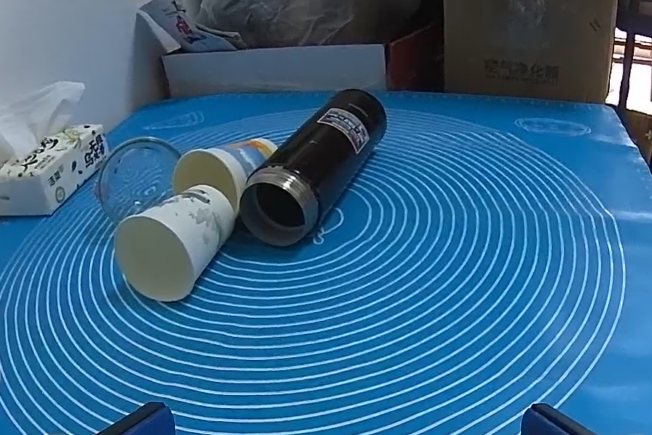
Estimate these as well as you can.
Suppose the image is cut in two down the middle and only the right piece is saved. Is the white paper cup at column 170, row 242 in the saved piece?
no
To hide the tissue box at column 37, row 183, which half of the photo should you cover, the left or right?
left
